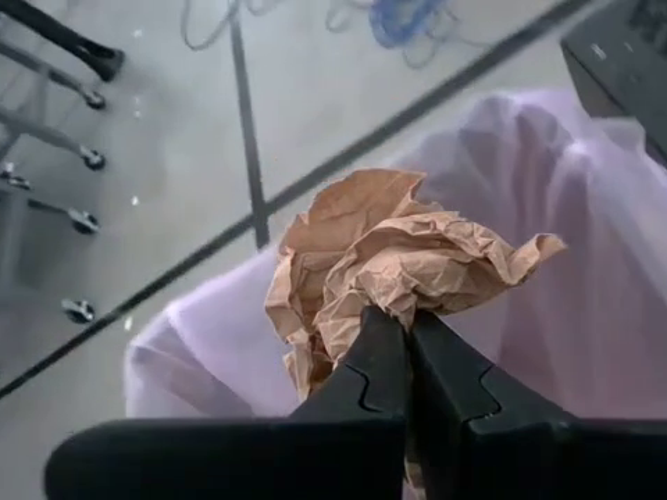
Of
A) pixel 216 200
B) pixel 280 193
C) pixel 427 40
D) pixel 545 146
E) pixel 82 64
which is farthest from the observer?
pixel 82 64

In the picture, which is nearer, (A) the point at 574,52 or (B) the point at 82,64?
(A) the point at 574,52

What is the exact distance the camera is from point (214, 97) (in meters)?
2.298

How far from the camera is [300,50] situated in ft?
6.374

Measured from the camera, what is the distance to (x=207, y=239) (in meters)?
1.987

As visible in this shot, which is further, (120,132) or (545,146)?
(120,132)

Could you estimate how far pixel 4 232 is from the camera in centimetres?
244.5

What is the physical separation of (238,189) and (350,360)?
1.935 metres

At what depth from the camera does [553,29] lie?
1231 mm

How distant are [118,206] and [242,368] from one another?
272.1 cm

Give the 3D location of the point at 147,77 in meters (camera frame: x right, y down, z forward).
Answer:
(-1.147, -1.075, 2.884)

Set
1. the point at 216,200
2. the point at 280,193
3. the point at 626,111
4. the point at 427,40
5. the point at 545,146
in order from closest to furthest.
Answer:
1. the point at 545,146
2. the point at 626,111
3. the point at 427,40
4. the point at 280,193
5. the point at 216,200

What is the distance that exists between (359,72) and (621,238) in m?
1.669

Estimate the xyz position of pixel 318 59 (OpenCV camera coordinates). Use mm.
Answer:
(-57, -779, 1850)

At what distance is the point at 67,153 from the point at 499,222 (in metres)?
3.725

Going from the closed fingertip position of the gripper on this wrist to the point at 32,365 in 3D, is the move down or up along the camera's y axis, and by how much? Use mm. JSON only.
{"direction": "down", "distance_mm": 646}

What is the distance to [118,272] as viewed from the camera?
7.892ft

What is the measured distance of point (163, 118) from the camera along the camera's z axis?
8.492 feet

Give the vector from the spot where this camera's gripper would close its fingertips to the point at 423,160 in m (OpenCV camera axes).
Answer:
(0.016, -0.055, 0.063)

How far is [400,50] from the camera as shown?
1.570m

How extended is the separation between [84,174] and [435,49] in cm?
252.0

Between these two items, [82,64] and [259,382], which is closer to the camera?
[259,382]

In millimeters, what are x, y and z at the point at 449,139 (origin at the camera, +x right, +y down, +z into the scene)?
(44, -41, 167)

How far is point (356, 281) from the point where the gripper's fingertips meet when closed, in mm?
18

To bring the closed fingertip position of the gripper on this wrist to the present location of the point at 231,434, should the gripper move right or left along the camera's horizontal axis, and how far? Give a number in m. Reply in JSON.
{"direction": "left", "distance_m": 0.026}

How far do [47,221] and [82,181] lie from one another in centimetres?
35.4

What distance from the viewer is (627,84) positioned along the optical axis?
0.501 meters
